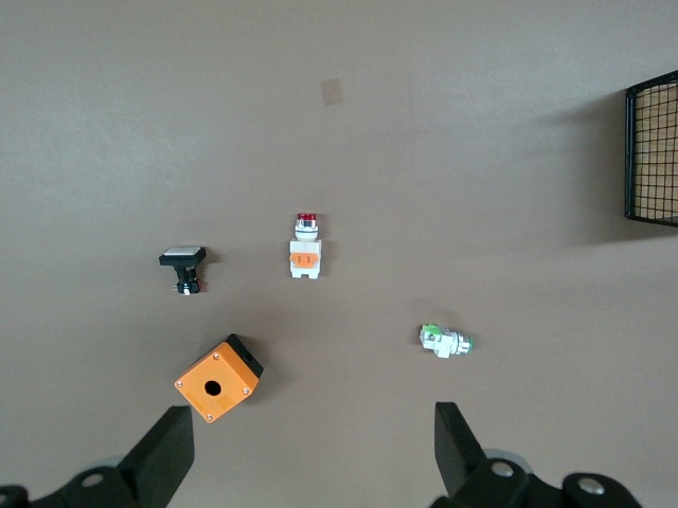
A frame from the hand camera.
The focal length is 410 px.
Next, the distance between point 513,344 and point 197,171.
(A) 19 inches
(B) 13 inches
A
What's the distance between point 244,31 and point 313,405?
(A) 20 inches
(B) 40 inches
A
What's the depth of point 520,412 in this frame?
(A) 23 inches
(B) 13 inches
A
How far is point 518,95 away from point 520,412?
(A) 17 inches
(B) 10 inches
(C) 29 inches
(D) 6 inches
A
